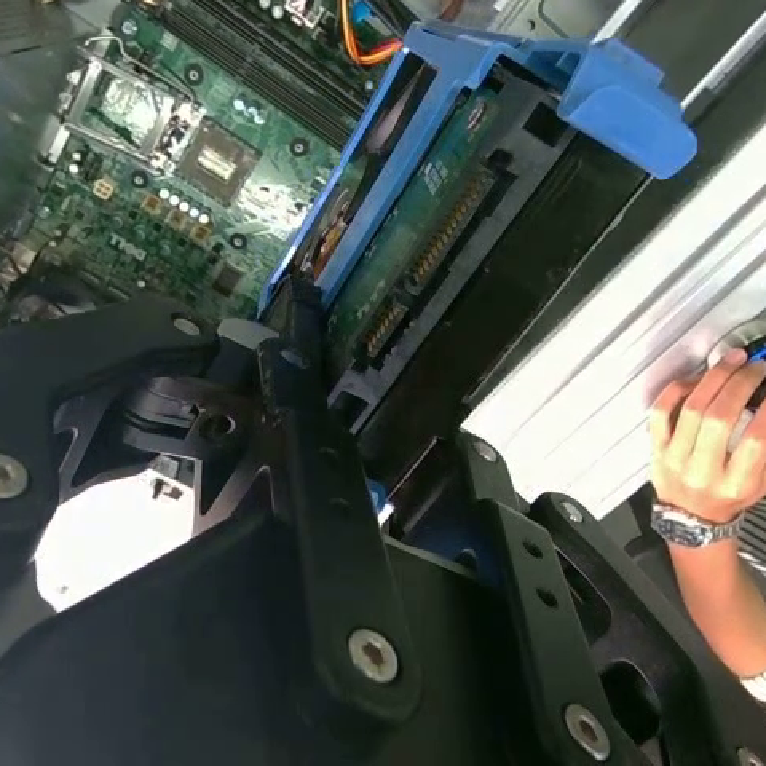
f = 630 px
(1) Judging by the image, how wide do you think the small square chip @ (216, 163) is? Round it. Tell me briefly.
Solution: I'd put it at 4 cm.
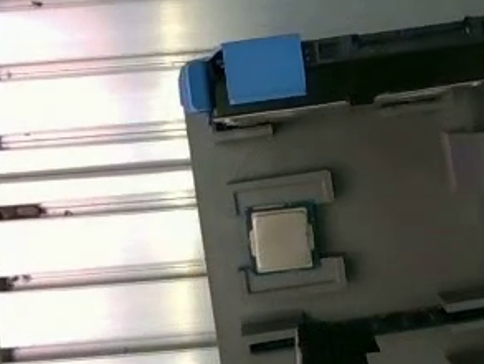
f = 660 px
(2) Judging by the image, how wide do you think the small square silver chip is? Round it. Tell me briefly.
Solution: I'd put it at 3 cm.
